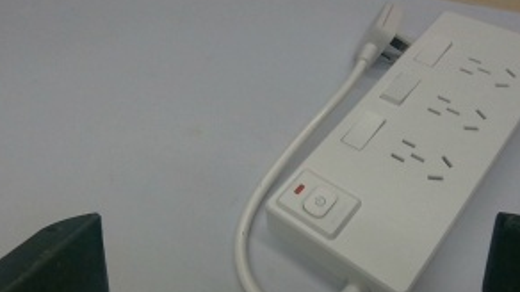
- Hit the power strip from its left side, as seen in the image: would it move toward the picture's middle?
= no
- Assuming grippers parked at each side edge of the image and the closer one picks things up, will the right gripper pick up the rectangular button at (369, 123)?
= yes
- To hide the rectangular button at (369, 123), which half of the photo should you cover, the right or left?
= right
- Hit the power strip from its right side, as seen in the image: would it move toward the picture's middle?
= yes
- If a level laser beam moves upward across the image from its bottom, which of the power strip or the rectangular button at (369, 123) does it cross first?
= the power strip
